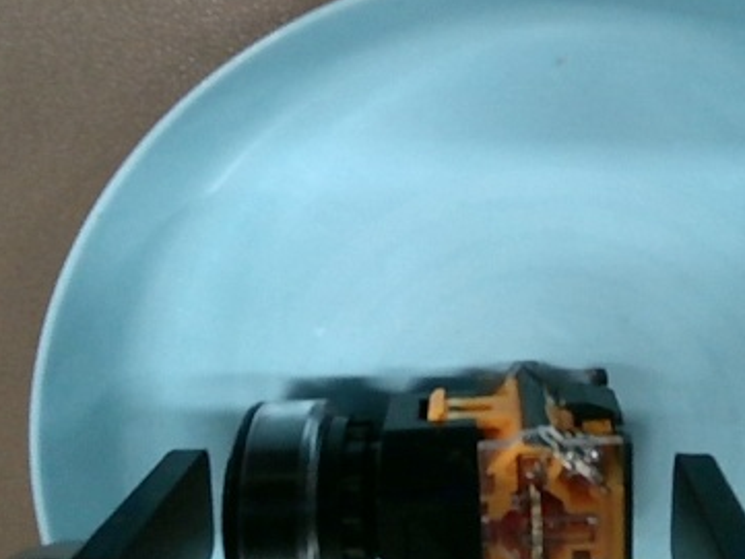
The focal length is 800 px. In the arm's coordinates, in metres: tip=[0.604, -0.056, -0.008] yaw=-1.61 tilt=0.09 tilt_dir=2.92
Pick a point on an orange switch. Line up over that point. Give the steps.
Orange switch: at (496, 500)
Going straight down, the gripper lands at: (441, 498)
Error right in the picture ≈ 0.012 m
Error up in the picture ≈ 0.018 m
Picture right, in the arm's axes = (cos(yaw), sin(yaw)) = (cos(-1.61), sin(-1.61)) = (-0.039, -0.999)
Picture up, in the arm's axes = (-sin(yaw), cos(yaw)) = (0.999, -0.039)
Move = error right · picture right + error up · picture up = 0.012 · (-0.039, -0.999) + 0.018 · (0.999, -0.039) = (0.018, -0.013) m
Goal = tip + move = (0.604, -0.056) + (0.018, -0.013) = (0.622, -0.069) m
Length of the move = √(0.018² + (-0.013)²) = 0.022 m
Lined up already (within 0.02 m)? 0.022 ≥ 0.02, so no
